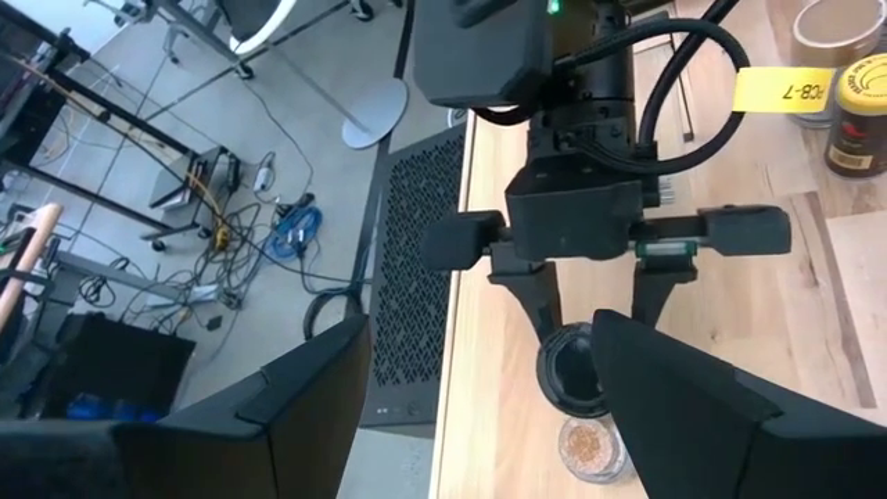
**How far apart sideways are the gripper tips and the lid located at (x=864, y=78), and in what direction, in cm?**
right by 30.5

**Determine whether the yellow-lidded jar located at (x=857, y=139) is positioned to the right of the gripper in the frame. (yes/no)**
Yes.

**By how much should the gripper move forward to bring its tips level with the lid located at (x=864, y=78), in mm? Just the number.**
267

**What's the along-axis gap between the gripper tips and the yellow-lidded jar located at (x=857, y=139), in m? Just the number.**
0.282

